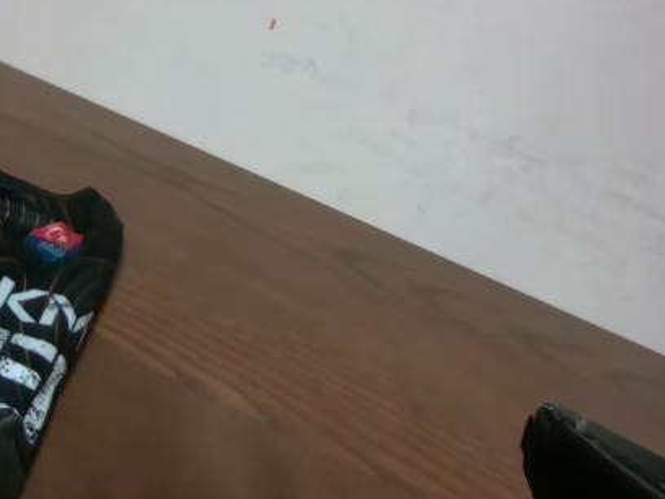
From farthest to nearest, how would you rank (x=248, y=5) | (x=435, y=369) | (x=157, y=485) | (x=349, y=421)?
1. (x=248, y=5)
2. (x=435, y=369)
3. (x=349, y=421)
4. (x=157, y=485)

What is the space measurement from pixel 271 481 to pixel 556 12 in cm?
48.0

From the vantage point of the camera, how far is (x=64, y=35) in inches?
23.42

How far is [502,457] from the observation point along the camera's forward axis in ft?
1.25

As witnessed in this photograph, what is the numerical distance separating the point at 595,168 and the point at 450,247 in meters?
0.16

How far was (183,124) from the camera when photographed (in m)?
0.61

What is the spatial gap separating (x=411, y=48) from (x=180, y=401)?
41.4 centimetres

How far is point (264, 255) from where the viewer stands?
477 millimetres

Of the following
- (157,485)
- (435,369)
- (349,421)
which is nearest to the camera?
(157,485)

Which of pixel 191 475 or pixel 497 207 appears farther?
pixel 497 207

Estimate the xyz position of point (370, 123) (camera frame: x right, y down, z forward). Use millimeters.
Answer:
(40, -136, 578)

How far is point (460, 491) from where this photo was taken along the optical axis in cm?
33.6

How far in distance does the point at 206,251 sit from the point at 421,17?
0.31 m

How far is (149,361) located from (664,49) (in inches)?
20.56

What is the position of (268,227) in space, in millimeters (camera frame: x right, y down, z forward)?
(-65, -22, 525)

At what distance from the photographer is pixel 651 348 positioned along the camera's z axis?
62.5 centimetres

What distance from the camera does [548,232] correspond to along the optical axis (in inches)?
23.34

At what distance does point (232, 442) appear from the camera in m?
0.30

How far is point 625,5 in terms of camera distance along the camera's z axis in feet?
1.65

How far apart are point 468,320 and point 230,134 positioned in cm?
33.1

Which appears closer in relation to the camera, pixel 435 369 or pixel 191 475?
pixel 191 475

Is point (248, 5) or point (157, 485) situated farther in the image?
point (248, 5)

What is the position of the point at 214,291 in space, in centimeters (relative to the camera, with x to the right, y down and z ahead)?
(-9.2, 3.2, 40.5)
